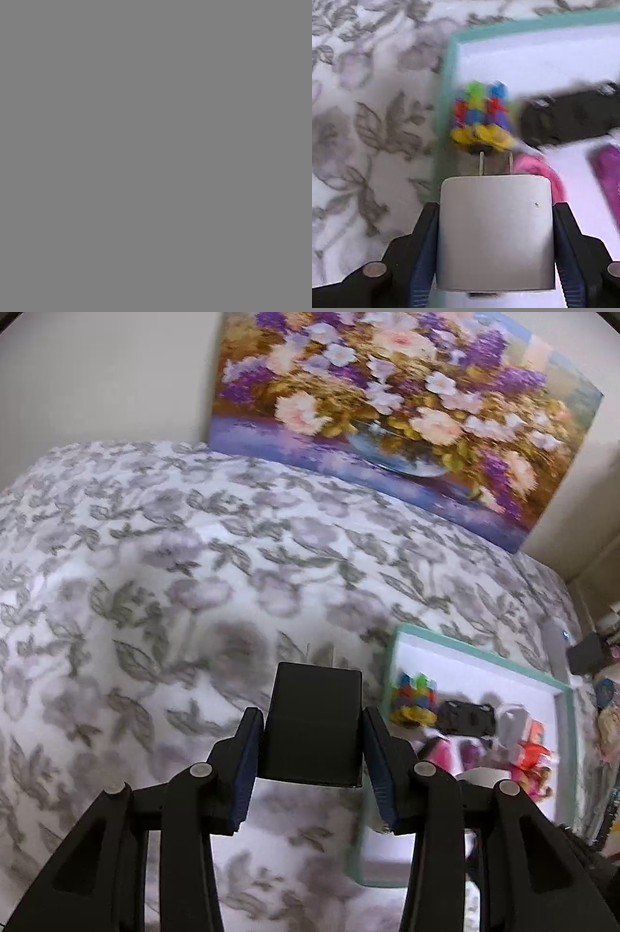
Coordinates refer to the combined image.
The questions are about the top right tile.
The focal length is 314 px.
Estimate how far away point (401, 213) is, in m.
0.217
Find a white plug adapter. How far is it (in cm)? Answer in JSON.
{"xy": [496, 233], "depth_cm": 10.1}
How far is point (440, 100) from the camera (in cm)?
21.1
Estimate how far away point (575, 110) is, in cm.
18.6
